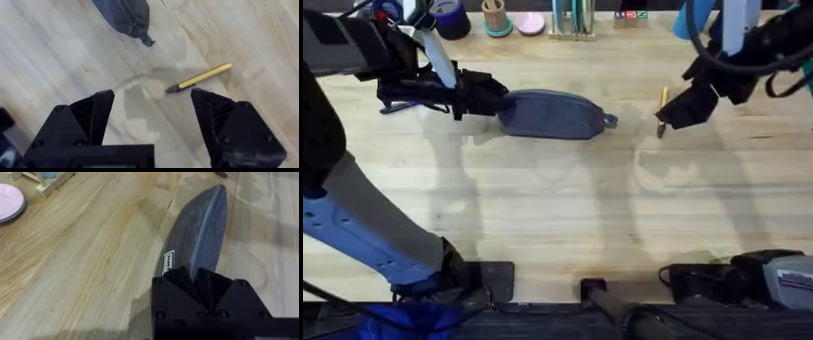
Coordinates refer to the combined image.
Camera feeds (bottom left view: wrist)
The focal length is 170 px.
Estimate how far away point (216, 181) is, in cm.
41.1
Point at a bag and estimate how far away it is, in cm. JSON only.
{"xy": [201, 232], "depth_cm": 21.6}
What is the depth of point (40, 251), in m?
0.254
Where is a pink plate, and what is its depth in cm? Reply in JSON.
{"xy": [9, 200], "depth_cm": 27.3}
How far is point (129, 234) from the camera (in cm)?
29.7
